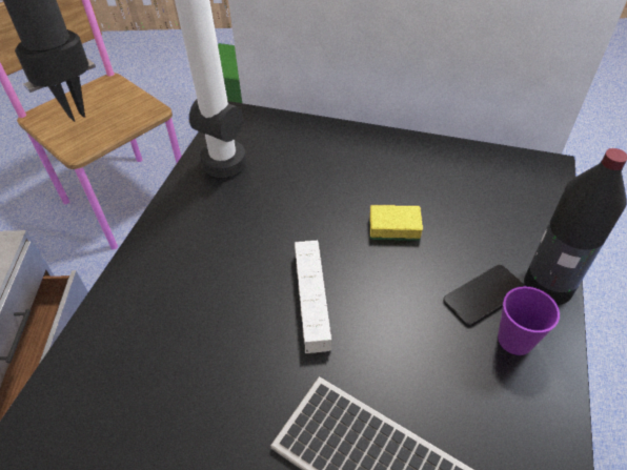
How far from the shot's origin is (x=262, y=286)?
3.254 ft

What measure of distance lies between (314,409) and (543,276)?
45.2 cm

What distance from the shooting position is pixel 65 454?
2.614 ft

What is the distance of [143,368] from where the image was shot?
2.908 ft

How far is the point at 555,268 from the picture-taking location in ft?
2.91

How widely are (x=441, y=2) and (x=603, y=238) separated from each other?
671 millimetres

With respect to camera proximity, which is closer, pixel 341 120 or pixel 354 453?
pixel 354 453

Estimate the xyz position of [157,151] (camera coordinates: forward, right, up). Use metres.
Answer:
(2.578, -0.751, 0.400)

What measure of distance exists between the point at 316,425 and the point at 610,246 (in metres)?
1.81

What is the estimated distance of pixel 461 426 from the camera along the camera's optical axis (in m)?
0.81

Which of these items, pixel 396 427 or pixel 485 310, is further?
pixel 485 310

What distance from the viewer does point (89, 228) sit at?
225.4 centimetres

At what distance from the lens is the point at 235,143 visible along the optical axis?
1213 mm

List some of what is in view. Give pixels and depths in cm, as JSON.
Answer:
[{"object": "cup", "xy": [528, 315], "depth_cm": 90.0}, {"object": "phone", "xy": [482, 294], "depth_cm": 96.1}, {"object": "sponge", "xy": [396, 223], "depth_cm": 104.4}, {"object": "box", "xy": [312, 298], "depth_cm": 92.6}]

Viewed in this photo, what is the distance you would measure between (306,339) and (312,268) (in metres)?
0.14

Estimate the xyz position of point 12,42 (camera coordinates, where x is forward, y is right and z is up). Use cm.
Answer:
(185.5, -104.2, 66.6)

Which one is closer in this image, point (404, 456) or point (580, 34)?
point (404, 456)

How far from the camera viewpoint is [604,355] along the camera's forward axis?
5.982ft
